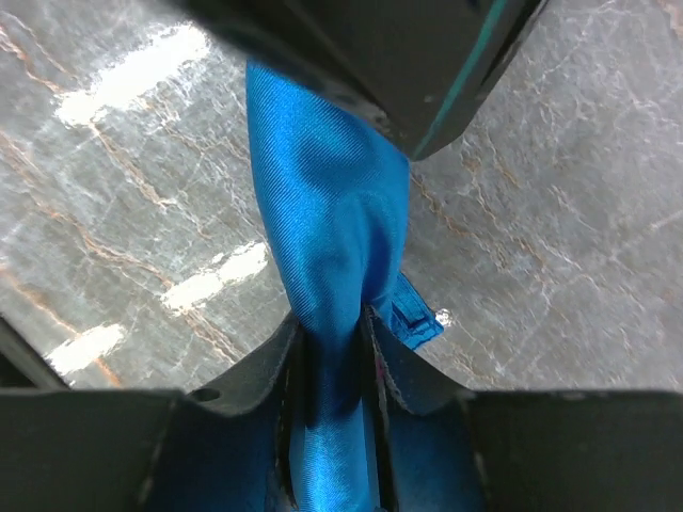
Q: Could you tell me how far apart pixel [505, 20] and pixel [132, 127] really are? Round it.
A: 4 inches
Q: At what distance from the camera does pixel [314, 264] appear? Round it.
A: 5 inches
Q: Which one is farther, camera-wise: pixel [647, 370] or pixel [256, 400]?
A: Pixel [647, 370]
